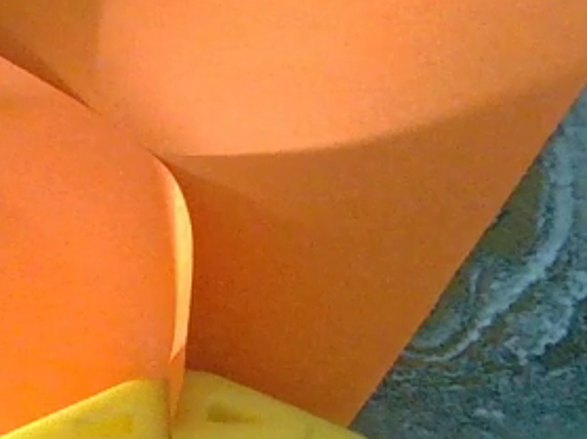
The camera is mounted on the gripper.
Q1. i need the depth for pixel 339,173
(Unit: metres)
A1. Its depth is about 0.085 m.

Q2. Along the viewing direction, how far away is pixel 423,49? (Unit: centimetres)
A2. I'd say 8.0 cm.

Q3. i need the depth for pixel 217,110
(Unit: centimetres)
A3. It's 8.6 cm away.

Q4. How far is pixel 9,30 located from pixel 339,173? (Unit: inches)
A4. ~1.6 in

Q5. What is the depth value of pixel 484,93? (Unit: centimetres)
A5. The camera is 8.1 cm from pixel 484,93.

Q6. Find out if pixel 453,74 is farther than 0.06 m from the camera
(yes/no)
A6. Yes.

